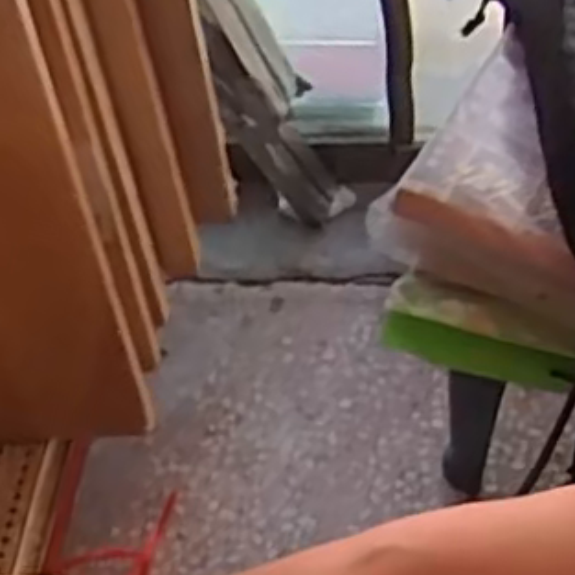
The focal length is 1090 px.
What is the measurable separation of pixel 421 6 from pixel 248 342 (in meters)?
0.38

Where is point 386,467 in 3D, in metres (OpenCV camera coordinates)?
(0.093, 0.170, 1.024)

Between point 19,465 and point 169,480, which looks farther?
point 169,480

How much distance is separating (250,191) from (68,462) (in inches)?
15.26

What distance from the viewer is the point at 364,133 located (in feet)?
3.77

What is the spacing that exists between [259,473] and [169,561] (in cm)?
11.8

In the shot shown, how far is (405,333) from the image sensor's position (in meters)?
0.72

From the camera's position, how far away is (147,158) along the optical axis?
91.3 centimetres

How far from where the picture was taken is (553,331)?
673 mm

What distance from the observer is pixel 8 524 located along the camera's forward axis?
86.0cm

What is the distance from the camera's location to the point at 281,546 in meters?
1.00

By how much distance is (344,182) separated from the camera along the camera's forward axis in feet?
3.91

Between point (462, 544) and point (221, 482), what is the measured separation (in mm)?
632

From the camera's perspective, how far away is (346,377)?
1.09 meters

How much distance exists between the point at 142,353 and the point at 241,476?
21.0 cm

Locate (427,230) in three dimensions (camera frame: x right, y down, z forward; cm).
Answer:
(9.0, -3.7, 70.5)

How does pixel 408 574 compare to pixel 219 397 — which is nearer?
pixel 408 574

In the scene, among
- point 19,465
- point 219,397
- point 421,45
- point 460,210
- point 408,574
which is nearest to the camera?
point 408,574

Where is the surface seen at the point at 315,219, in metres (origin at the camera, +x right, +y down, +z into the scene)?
(0.031, -0.071, 1.172)

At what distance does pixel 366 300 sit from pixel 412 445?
0.553 ft

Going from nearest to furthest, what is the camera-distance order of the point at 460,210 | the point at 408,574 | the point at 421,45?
the point at 408,574, the point at 460,210, the point at 421,45

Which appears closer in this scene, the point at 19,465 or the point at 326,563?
the point at 326,563

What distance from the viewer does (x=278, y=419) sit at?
1080mm
